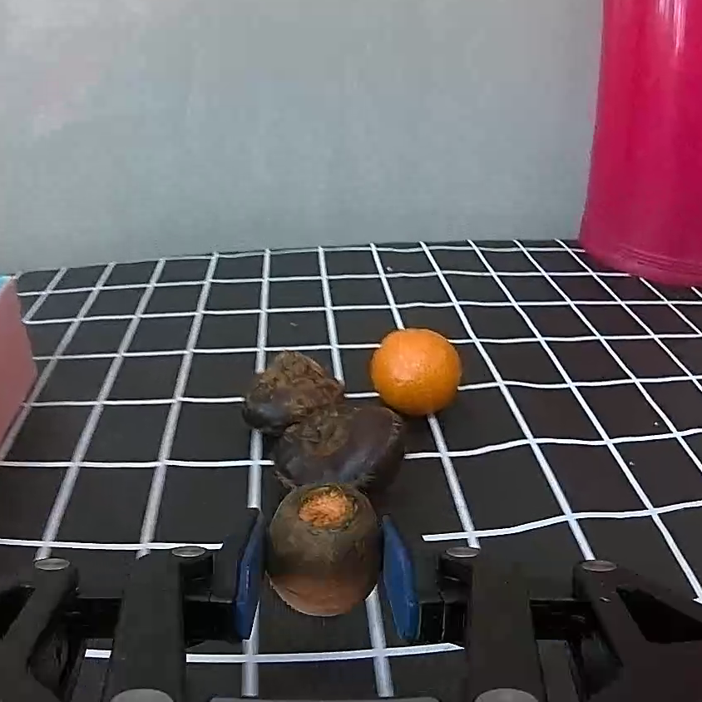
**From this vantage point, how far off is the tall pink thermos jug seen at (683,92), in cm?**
35 cm

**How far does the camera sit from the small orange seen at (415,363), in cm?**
27 cm

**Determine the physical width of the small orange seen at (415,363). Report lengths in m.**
0.04 m

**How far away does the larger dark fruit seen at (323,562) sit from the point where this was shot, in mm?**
129 mm

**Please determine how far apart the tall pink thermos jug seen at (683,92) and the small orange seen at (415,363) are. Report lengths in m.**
0.30 m

